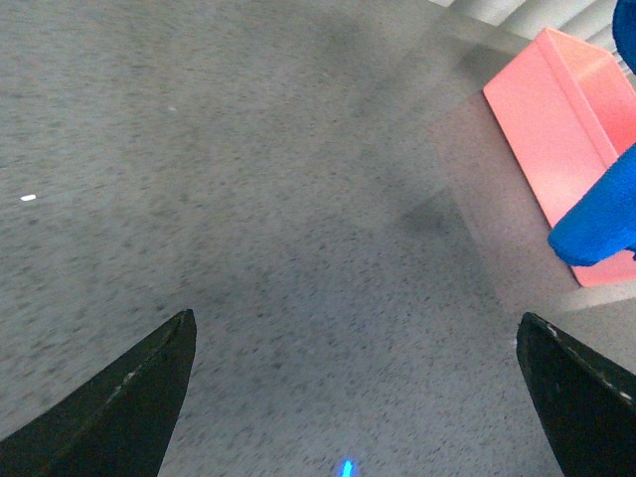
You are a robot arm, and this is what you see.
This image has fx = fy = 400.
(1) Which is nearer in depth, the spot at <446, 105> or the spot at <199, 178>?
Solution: spot at <199, 178>
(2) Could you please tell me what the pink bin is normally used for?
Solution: It is normally used for holding or storing things.
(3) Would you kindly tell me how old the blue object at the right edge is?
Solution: I can't tell from the photo.
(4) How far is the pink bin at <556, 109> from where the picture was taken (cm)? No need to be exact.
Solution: 45
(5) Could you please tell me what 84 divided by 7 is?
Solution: 12
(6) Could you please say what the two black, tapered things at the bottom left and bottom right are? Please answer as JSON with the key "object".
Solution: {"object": "gripper fingers"}
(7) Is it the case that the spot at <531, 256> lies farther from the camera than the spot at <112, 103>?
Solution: yes
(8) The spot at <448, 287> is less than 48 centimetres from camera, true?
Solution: yes
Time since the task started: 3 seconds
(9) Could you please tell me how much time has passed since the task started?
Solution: 3 seconds
